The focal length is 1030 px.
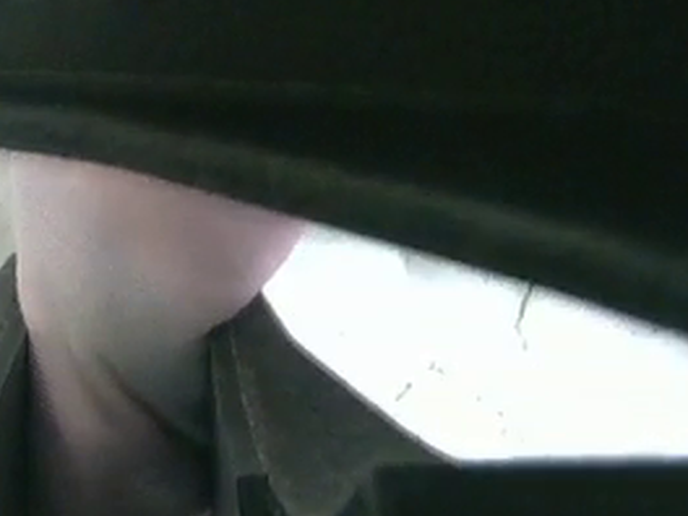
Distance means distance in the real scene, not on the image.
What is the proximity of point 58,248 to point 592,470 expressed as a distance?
0.081 metres

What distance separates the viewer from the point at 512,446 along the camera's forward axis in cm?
18.6

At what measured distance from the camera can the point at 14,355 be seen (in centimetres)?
9.9

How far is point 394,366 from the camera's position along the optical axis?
17.4 centimetres

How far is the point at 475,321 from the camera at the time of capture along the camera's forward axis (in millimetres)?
175

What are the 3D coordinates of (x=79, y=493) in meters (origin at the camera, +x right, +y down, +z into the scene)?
(-0.029, 0.026, 0.114)

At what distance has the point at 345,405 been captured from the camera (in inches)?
3.46

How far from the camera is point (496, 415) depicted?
0.183 meters

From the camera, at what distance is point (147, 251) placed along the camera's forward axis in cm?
10.6

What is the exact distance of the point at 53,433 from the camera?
0.111 metres

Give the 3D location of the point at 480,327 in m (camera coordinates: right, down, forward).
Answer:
(0.022, 0.011, 0.176)

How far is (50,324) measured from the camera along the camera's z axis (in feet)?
0.357

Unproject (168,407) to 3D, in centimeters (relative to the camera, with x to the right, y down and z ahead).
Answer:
(-1.9, 1.6, 11.2)
